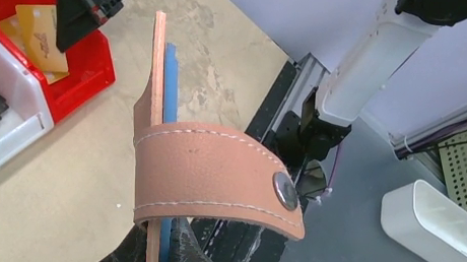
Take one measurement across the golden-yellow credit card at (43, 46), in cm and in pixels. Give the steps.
Actual size ≈ 8.6 cm
Edge pixels: (35, 6), (49, 71)
Apparent size = sqrt((49 - 35)^2 + (71 - 6)^2) = 66 px
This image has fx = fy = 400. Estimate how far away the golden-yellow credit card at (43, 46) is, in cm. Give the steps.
Distance from the camera = focal length * actual size / apparent size = 400 * 8.6 / 66 = 52.1 cm
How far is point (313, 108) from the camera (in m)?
0.597
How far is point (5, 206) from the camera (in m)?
0.457
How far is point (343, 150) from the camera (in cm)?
80.9
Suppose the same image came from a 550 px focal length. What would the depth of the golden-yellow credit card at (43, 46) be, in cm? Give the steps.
Distance from the camera = focal length * actual size / apparent size = 550 * 8.6 / 66 = 71.7 cm
